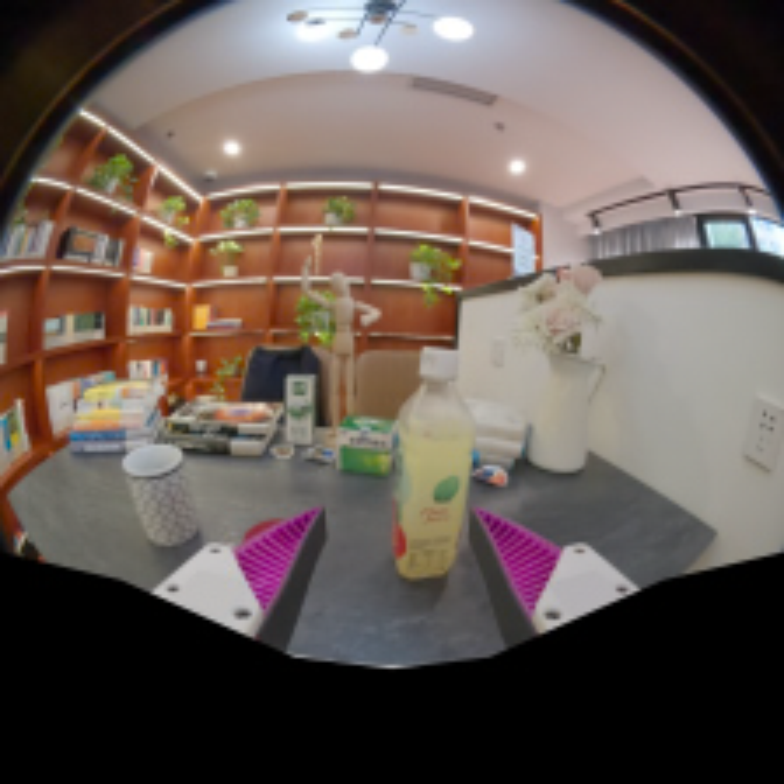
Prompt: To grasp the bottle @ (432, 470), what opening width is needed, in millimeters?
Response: That'd be about 60 millimeters.

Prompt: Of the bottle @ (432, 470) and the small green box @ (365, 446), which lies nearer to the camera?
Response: The nearer one is the bottle.

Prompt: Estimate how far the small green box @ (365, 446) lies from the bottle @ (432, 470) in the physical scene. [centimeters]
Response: It's about 26.3 centimeters.

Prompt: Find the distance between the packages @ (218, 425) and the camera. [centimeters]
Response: Looks like 52.1 centimeters.

